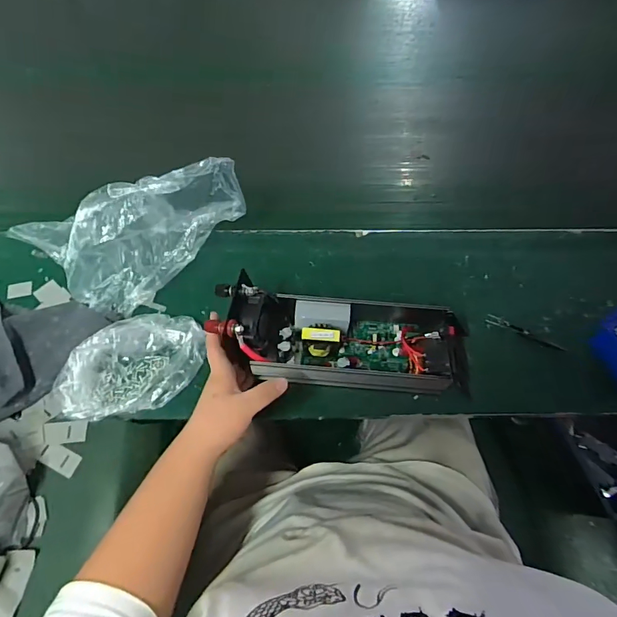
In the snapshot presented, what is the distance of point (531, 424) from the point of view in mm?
1135

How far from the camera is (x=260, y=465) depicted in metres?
0.69

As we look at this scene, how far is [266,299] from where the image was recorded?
1.642ft

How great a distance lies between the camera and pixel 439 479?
1.888ft

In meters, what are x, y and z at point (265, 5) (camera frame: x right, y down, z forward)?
(-0.123, -0.867, 1.187)

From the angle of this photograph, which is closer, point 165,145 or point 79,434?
point 79,434

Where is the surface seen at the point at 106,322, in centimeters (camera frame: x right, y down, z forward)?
(-27.1, 1.8, 55.7)

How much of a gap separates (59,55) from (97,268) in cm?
107.3

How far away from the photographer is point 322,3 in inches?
45.24

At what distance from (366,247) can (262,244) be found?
16.1 centimetres

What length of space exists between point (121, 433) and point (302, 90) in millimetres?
1173

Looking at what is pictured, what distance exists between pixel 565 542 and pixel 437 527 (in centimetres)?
94.1

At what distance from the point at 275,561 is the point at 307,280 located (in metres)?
0.36

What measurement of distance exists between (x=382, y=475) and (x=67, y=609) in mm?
380

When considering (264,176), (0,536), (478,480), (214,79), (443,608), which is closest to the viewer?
(443,608)

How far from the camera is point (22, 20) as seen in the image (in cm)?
119.4

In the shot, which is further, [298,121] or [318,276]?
[298,121]

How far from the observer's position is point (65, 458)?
0.49m

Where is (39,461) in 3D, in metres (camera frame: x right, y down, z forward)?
(-0.317, 0.180, 0.490)

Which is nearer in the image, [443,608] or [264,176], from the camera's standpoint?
[443,608]

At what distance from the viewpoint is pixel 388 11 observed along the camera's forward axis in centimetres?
102.2

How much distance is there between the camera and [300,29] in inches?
47.48

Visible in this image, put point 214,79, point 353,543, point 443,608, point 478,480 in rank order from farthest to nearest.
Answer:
point 214,79 → point 478,480 → point 353,543 → point 443,608
